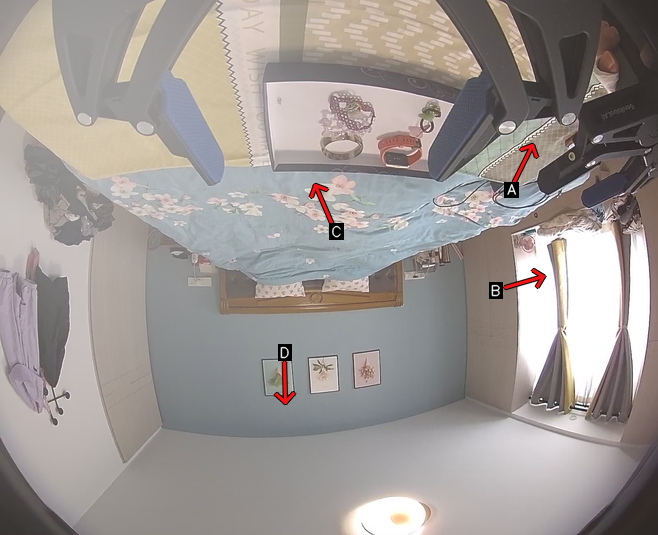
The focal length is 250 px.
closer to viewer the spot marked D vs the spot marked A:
the spot marked A
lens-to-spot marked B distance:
6.1 feet
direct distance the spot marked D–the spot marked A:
8.7 feet
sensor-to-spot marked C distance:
2.1 feet
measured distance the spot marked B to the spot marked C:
8.4 feet
